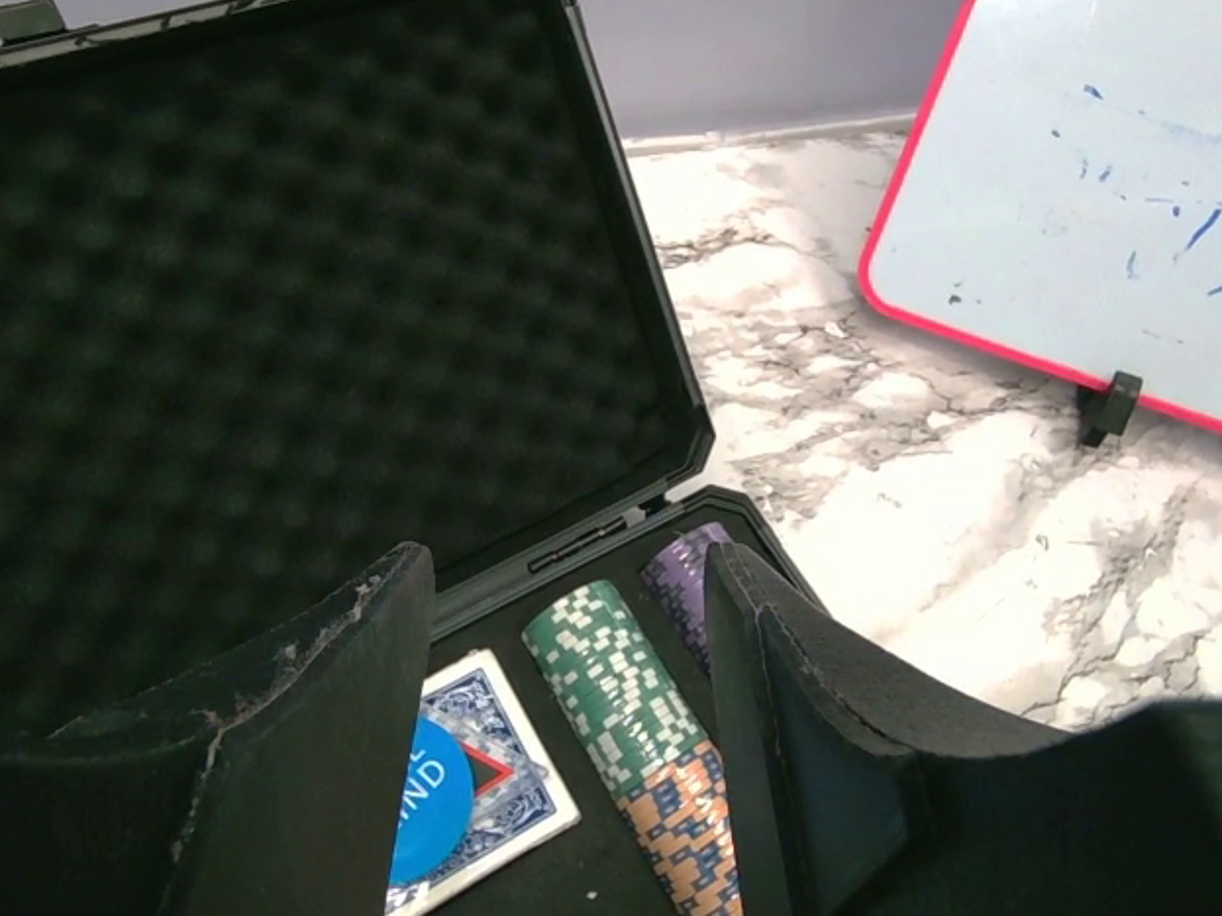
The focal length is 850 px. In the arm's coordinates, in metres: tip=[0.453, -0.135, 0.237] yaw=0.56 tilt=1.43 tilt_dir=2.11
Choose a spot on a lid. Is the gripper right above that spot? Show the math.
Lid: pixel (228, 322)
Going straight down, the gripper lands at: (531, 757)
Error right in the image ~ -0.111 m
Error up in the image ~ 0.128 m
Image right, in the arm's axes = (cos(yaw), sin(yaw)) = (cos(0.56), sin(0.56)) = (0.847, 0.531)
Image up, in the arm's axes = (-sin(yaw), cos(yaw)) = (-0.531, 0.847)
Move = error right * image right + error up * image up = -0.111 * (0.847, 0.531) + 0.128 * (-0.531, 0.847) = (-0.162, 0.049) m
Goal = tip + move = (0.453, -0.135) + (-0.162, 0.049) = (0.291, -0.086) m
Distance to move = sqrt((-0.162)**2 + 0.049**2) = 0.169 m
Lined up (within 0.02 m)? 0.169 >= 0.02, so no
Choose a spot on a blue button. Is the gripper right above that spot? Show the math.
Blue button: pixel (436, 809)
Going straight down, the gripper lands at: (531, 757)
Error right in the image ~ -0.028 m
Error up in the image ~ -0.018 m
Image right, in the arm's axes = (cos(yaw), sin(yaw)) = (cos(0.56), sin(0.56)) = (0.847, 0.531)
Image up, in the arm's axes = (-sin(yaw), cos(yaw)) = (-0.531, 0.847)
Move = error right * image right + error up * image up = -0.028 * (0.847, 0.531) + (-0.018) * (-0.531, 0.847) = (-0.014, -0.030) m
Goal = tip + move = (0.453, -0.135) + (-0.014, -0.030) = (0.439, -0.165) m
Distance to move = sqrt((-0.014)**2 + (-0.030)**2) = 0.033 m
Lined up (within 0.02 m)? 0.033 >= 0.02, so no
